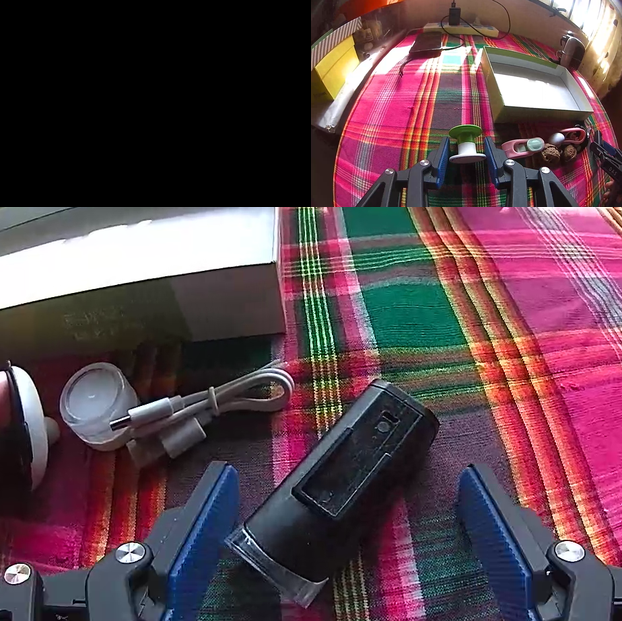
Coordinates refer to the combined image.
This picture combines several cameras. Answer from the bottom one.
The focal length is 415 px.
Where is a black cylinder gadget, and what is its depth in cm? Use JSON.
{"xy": [341, 485], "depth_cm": 10.8}
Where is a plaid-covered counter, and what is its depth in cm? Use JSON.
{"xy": [584, 330], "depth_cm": 16.4}
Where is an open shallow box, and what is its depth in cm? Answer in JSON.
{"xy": [227, 290], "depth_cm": 14.1}
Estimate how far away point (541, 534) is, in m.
0.078
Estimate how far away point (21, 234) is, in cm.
22.0
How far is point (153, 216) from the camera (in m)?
0.218
